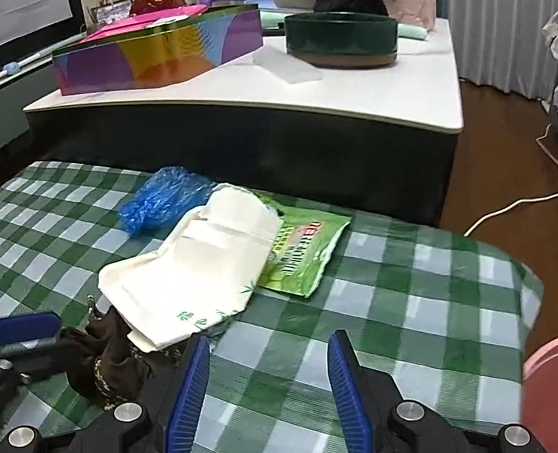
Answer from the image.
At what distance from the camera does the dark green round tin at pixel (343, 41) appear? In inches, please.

14.8

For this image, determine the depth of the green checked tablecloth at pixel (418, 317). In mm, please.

241

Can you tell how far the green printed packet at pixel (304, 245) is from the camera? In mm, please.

300

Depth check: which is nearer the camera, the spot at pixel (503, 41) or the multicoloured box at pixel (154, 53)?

multicoloured box at pixel (154, 53)

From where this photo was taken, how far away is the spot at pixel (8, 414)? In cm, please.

18.6

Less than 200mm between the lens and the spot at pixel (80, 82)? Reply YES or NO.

NO

